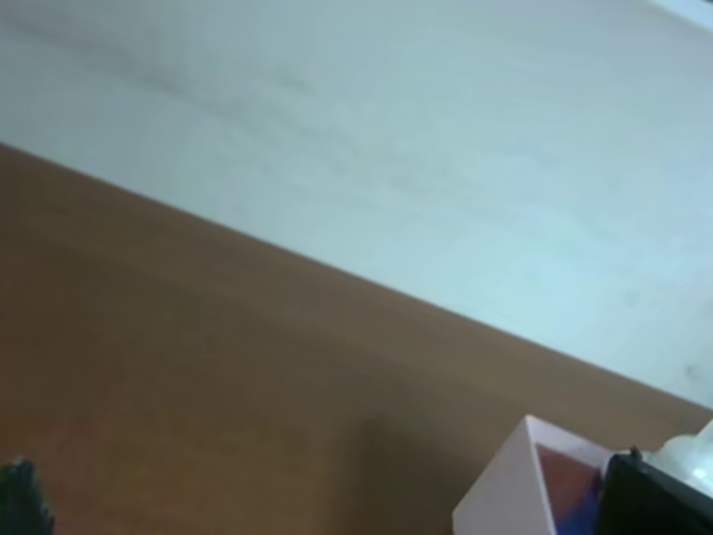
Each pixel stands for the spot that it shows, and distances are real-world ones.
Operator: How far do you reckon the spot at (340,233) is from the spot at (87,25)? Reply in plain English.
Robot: approx 324 millimeters
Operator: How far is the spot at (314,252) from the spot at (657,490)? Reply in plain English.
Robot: ~575 millimeters
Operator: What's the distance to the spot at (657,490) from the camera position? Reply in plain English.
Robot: Maybe 81 millimeters.
